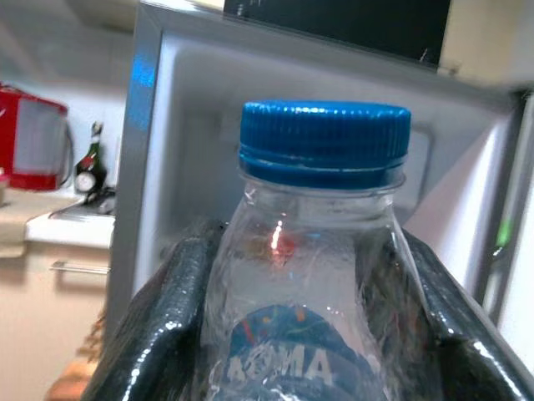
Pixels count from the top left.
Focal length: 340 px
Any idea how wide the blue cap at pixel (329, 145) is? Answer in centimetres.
It's about 1.6 cm across.
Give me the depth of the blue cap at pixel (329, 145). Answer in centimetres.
I'd say 6.1 cm.
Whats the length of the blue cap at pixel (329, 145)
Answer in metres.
It comes to about 0.033 m.
